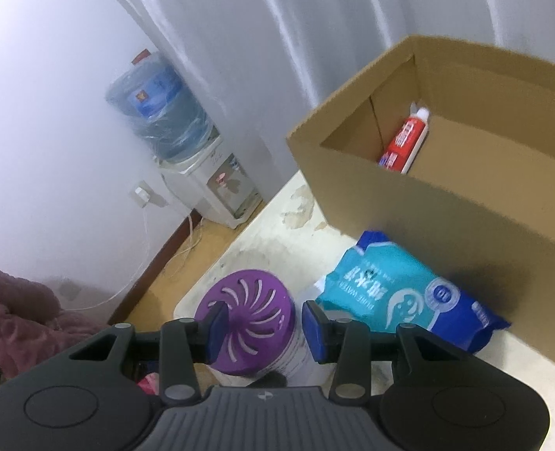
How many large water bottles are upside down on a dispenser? One
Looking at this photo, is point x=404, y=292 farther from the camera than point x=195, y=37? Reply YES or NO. NO
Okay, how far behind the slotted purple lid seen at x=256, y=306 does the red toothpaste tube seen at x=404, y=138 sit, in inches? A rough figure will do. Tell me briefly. Around 6 inches, I think.
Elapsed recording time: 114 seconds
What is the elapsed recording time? 114 seconds
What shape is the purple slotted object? Round
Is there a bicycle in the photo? No, there is no bicycle in view.
